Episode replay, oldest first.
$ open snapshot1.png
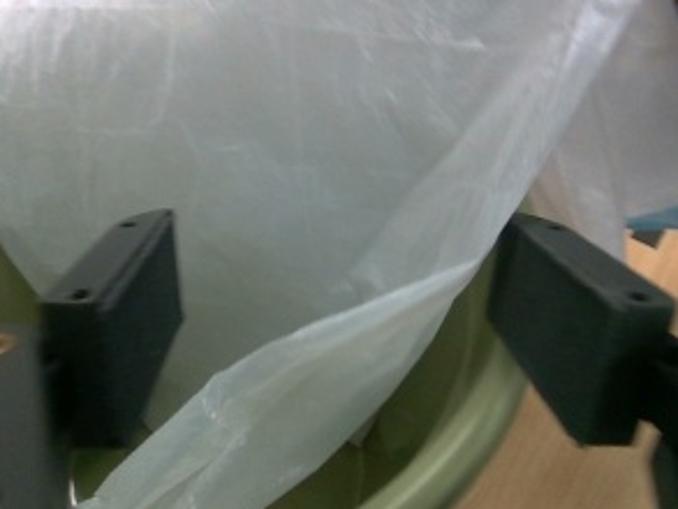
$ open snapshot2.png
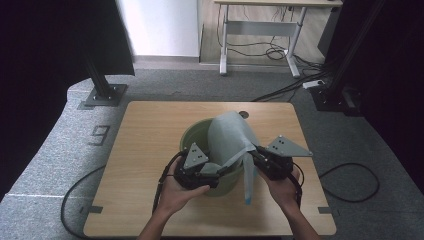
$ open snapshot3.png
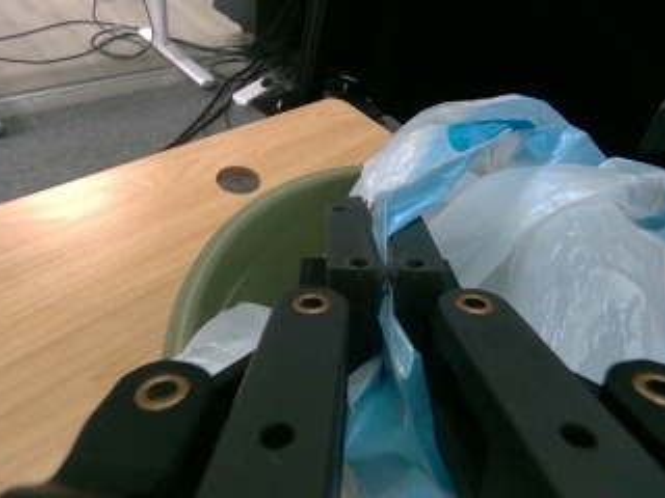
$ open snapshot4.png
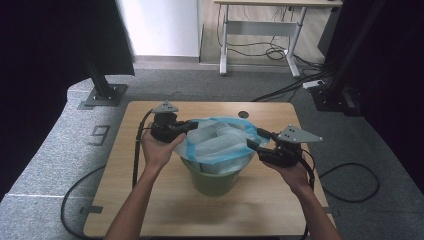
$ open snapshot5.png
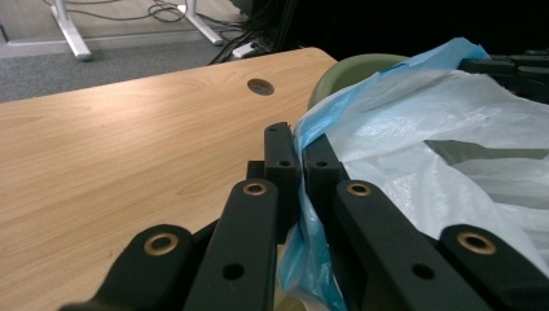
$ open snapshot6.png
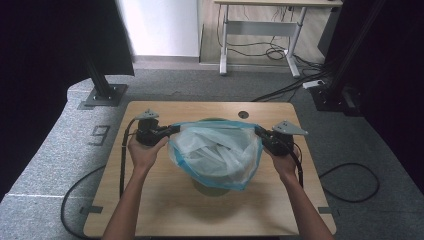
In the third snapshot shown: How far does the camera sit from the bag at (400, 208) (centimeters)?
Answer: about 11.2 centimetres
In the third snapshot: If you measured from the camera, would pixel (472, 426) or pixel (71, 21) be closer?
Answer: pixel (472, 426)
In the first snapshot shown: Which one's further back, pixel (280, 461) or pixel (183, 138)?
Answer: pixel (183, 138)
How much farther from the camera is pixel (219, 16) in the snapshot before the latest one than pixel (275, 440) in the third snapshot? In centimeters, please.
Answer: 202.8 centimetres
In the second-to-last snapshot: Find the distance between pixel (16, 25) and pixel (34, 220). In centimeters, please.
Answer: about 169.6 centimetres
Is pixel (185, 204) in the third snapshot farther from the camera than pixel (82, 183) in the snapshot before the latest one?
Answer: yes
